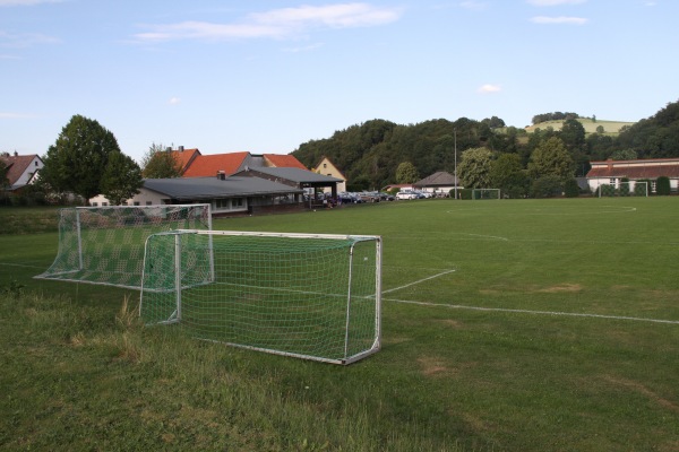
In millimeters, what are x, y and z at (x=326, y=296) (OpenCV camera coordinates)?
(-253, 1375, 11906)

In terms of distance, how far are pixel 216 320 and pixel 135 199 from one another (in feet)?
144

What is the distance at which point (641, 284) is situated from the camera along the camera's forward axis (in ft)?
42.9

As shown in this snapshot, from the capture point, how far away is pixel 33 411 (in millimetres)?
4965

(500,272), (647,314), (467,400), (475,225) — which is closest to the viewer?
(467,400)

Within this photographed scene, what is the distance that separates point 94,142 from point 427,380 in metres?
49.7

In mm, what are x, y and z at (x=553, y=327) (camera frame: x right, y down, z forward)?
(3313, 1565, 9461)

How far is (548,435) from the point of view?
546 cm

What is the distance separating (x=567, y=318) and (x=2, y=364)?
811 cm

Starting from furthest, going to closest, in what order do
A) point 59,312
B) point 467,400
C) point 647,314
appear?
point 647,314 > point 59,312 > point 467,400

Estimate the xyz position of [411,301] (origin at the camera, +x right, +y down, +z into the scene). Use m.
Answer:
(1.40, 1.46, 11.91)

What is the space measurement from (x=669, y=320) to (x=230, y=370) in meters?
7.26

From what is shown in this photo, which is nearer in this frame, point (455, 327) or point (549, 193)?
point (455, 327)

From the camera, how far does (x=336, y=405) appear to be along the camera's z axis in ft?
19.8

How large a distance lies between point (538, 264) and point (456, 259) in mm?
2427

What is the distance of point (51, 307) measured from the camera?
29.6ft

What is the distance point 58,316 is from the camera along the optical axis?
7.91 metres

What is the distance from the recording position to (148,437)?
447 cm

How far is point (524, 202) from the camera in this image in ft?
197

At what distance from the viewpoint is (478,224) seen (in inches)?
1240

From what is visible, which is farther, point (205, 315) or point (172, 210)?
point (172, 210)

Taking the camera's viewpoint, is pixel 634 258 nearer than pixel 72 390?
No

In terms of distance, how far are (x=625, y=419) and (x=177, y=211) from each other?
43.1ft
